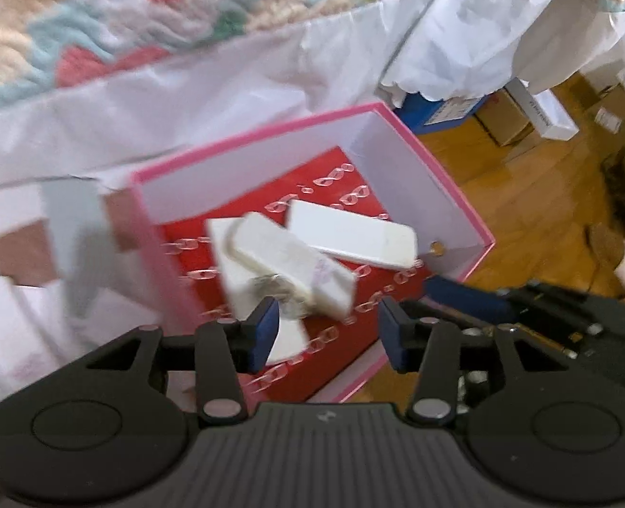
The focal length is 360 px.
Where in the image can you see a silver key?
(275, 288)

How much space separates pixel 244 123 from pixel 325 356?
0.863 feet

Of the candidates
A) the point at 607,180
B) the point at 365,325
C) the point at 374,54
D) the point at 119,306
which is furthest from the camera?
the point at 607,180

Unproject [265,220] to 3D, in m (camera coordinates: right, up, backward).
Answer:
(-0.043, 0.030, -0.327)

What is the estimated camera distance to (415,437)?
2.18 inches

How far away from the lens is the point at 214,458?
51 millimetres

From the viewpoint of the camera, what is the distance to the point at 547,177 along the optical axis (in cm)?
72.0

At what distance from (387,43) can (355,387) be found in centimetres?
39.2

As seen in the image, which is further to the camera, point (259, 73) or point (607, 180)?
point (607, 180)

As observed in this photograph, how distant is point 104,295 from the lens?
0.846 ft

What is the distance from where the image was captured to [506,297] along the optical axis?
0.640ft

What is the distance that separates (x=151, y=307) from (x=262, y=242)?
0.386 feet

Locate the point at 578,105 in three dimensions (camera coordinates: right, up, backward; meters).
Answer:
(1.268, 0.677, -1.239)

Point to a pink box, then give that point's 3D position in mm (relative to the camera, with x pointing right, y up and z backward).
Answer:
(268,129), at (-38, 105, -288)

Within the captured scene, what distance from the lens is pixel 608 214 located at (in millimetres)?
843

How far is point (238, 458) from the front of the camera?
5.2cm

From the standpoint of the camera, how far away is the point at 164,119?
31.0 cm

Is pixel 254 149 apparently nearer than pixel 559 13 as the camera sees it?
Yes

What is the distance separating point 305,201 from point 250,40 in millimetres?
173
